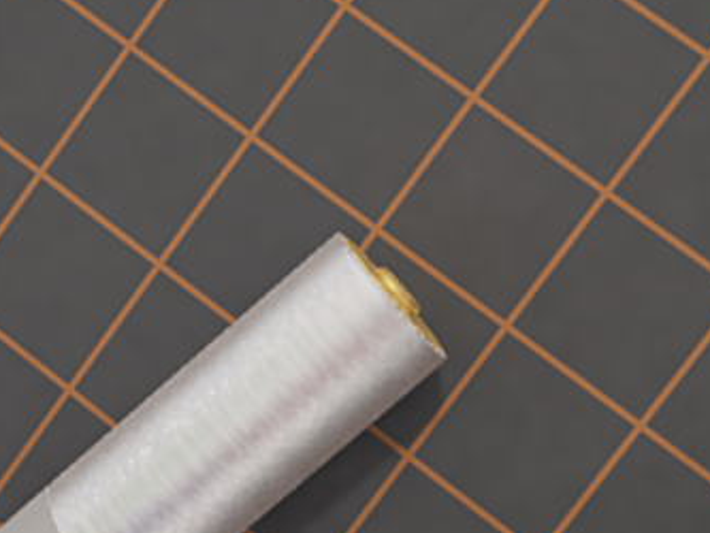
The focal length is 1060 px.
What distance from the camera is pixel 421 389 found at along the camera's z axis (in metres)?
0.143

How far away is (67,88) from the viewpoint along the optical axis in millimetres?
156

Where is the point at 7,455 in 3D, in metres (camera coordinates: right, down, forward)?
(-0.050, 0.027, 0.152)

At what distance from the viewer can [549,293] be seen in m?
0.141

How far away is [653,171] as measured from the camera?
0.140 m

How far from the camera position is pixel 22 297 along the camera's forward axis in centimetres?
15.4

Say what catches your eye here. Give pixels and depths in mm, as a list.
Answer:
- battery [186, 472]: 126 mm

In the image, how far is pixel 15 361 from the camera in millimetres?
153

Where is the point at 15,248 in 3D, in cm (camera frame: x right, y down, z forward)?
(-4.8, -0.2, 15.5)

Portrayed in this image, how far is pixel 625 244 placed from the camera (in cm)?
14.0

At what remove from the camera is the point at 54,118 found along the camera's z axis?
15.6cm
